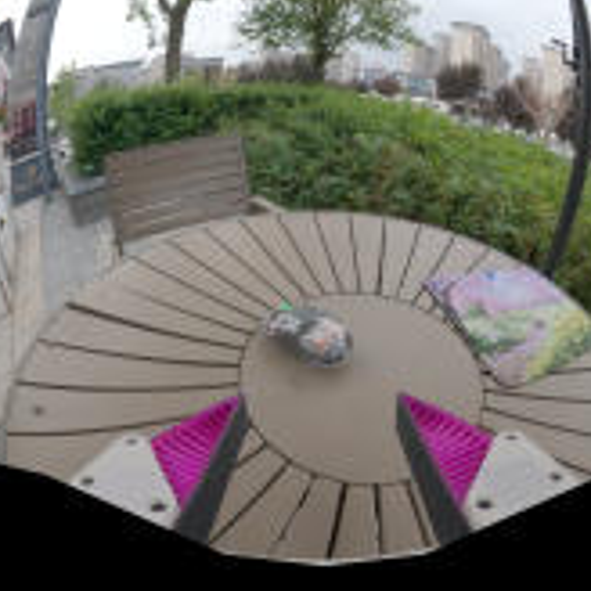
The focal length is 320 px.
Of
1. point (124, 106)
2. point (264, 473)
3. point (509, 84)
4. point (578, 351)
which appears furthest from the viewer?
point (509, 84)

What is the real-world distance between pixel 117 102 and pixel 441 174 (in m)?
3.02

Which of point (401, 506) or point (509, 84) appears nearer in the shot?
point (401, 506)

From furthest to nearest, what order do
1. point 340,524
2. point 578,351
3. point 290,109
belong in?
point 290,109 > point 578,351 > point 340,524

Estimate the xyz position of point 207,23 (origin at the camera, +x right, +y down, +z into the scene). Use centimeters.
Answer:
(-167.8, -457.8, 365.5)

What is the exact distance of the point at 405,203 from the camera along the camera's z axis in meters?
1.80

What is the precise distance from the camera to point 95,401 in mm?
250

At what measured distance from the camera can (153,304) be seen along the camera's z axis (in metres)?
0.38

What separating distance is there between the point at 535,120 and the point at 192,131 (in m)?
5.33

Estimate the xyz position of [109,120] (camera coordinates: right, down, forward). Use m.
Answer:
(-1.913, -1.688, 2.358)

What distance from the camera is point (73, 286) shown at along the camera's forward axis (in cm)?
175.0

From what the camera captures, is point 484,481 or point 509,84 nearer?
point 484,481

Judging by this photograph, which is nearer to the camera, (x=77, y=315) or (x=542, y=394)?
(x=542, y=394)

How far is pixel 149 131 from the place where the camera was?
274.5 cm

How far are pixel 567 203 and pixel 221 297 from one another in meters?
0.91

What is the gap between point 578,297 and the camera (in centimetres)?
118.8

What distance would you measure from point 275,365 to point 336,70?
22.322 ft

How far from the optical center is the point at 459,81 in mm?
4114

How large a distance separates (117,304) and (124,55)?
17.919 feet

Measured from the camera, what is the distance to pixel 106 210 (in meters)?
2.69

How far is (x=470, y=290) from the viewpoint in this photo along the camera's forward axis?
41.2cm

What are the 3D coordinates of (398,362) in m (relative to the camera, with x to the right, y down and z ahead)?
(0.105, 0.070, 0.311)

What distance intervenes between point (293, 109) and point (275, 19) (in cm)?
327.7
